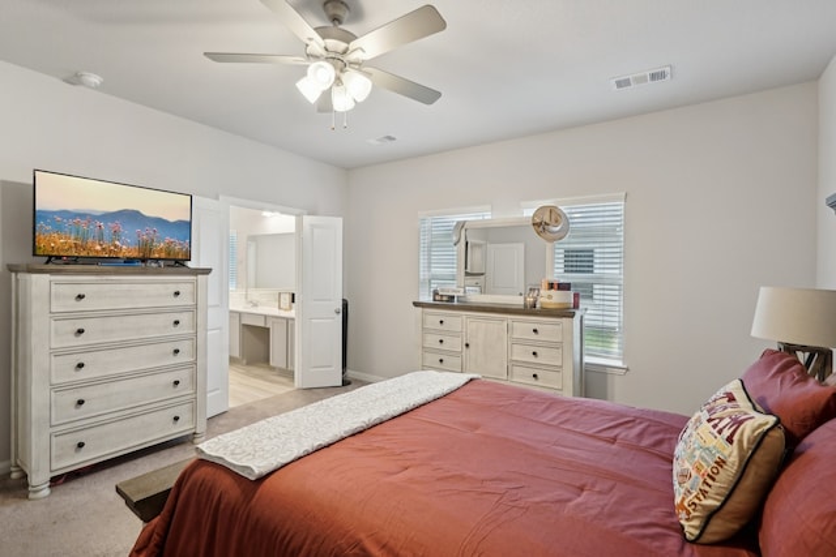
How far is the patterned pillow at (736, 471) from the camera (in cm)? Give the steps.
Endpoints: (730, 381), (730, 538)
Actual size ≈ 37.8 cm
Size in pixels = 538 - 381 = 157 px
Focal length ≈ 410 px
Distance = focal length · actual size / size in pixels = 410 · 37.8 / 157 = 98.7 cm
